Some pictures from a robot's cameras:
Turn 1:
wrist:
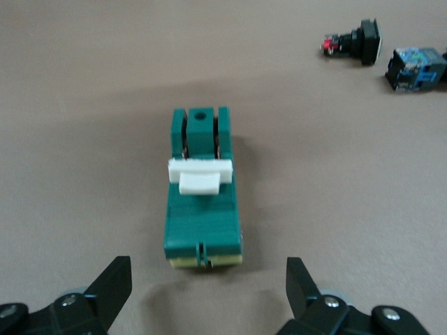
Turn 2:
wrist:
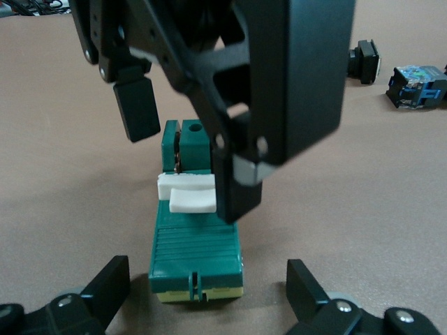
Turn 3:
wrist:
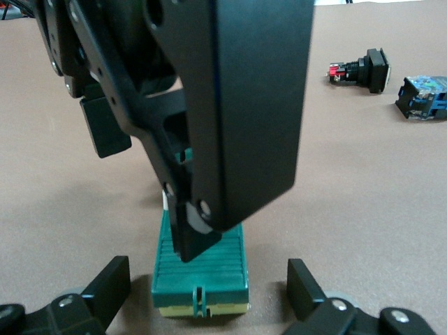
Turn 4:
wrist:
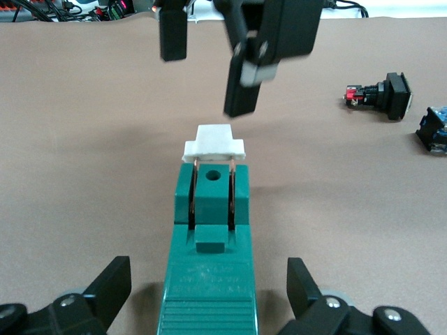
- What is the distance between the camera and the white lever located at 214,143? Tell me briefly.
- About 181 millimetres.
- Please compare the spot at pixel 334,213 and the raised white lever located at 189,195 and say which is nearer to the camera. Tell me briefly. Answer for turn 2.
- the raised white lever located at 189,195
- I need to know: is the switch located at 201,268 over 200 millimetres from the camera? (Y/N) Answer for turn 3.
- N.
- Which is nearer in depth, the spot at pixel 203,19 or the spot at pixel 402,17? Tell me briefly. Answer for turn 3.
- The nearer one is the spot at pixel 203,19.
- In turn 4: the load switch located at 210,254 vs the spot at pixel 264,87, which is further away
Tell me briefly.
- It would be the spot at pixel 264,87.
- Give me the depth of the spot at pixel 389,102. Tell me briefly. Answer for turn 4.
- Its depth is about 285 millimetres.
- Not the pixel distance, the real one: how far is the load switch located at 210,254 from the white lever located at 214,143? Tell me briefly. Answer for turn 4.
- Roughly 75 millimetres.
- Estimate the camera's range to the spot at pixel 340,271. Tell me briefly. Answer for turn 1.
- Close to 163 millimetres.
